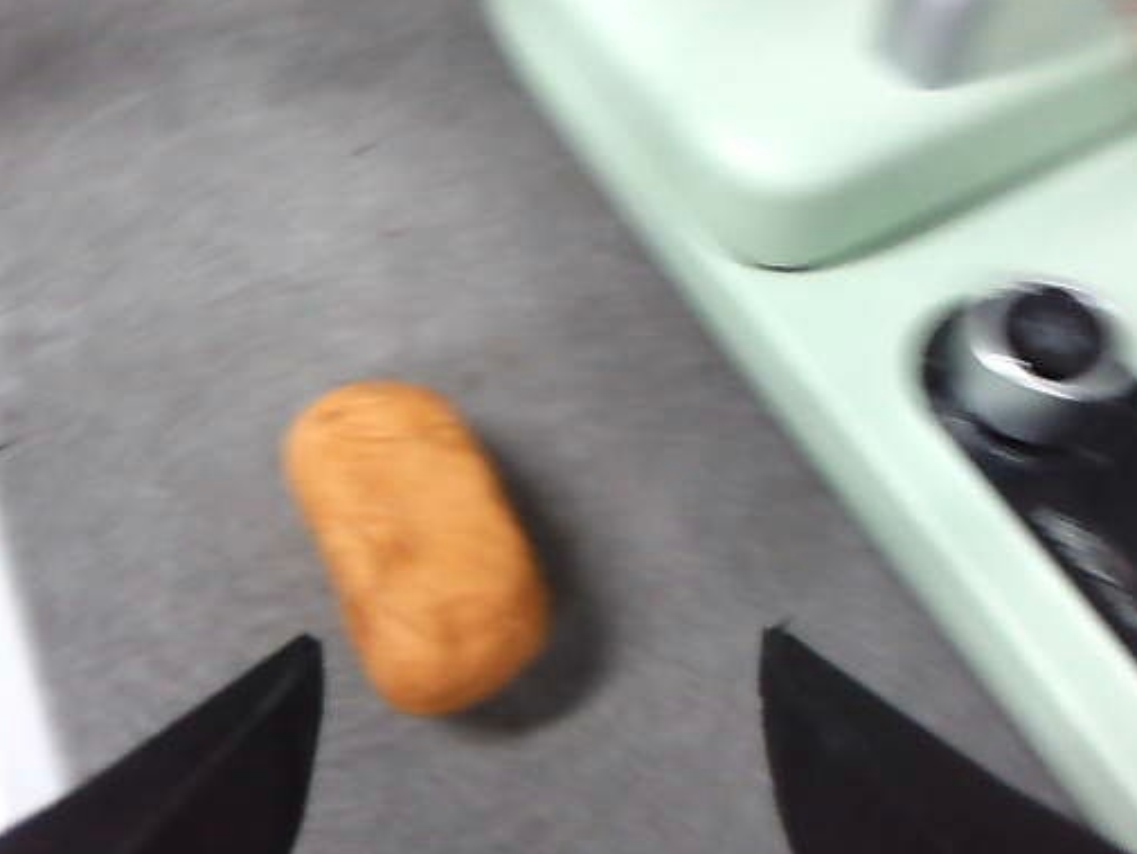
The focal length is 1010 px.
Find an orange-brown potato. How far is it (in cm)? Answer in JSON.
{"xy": [426, 555], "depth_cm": 23.4}
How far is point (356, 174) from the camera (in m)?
0.358
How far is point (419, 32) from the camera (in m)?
0.394
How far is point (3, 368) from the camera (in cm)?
32.4
